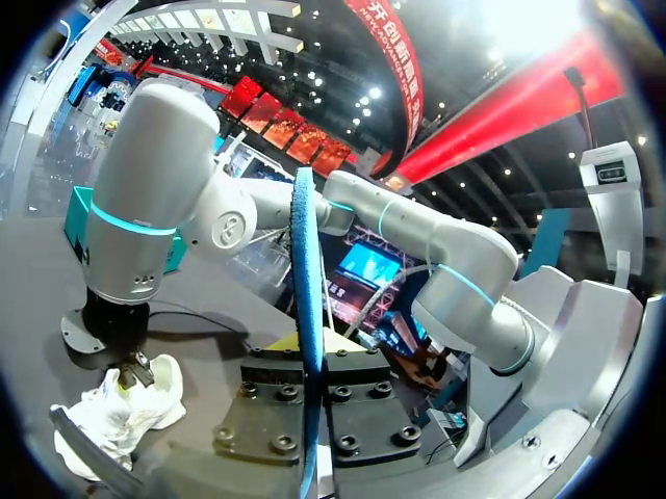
Estimate depth: the point at <297, 96>. A rough figure will do.
around 20 ft
Let me know the depth of the point at <317, 111>. A rough figure will do.
around 21 ft
Give me the depth of the point at <348, 90>. A rough figure will do.
around 16 ft
Checking: how far is the point at <218, 107> from my camera right now? A rough figure will do.
around 19 ft
I want to know how far the point at <386, 115> is from the camera. A rough figure will do.
around 16 ft
Under 2 ft from the camera, the point at <211, 417>? Answer yes or no.
yes
need distance the point at <297, 96> to the point at <218, 107>
A rough figure will do.
around 9 ft
Estimate how far the point at <386, 115> lies from the point at <348, 90> in the physical scene. A rough figure will do.
around 4 ft
